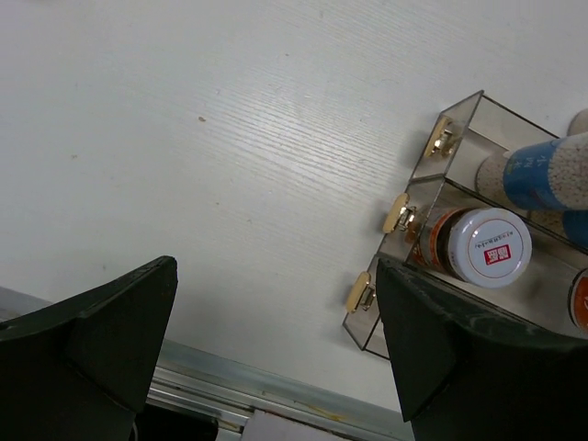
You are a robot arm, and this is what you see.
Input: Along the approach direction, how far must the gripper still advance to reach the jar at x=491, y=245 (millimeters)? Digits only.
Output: 76
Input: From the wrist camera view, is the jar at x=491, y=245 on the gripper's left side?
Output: nope
